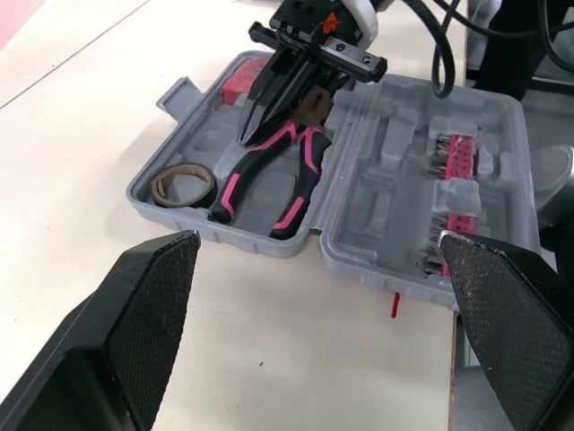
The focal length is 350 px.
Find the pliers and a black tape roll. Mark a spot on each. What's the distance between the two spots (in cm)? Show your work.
Pliers: pixel (303, 126), depth ≈ 26.8 cm
Black tape roll: pixel (162, 181), depth ≈ 24.5 cm
Gap across the image ≈ 10.9 cm
Depth gap = 26.8 - 24.5 = 2.3 cm
Straight-line distance = sqrt(gap across the image^2 + depth gap^2) = sqrt(10.9^2 + 2.3^2) = 11.1 cm
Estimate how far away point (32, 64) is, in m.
0.37
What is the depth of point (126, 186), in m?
0.25
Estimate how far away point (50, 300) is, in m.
0.20
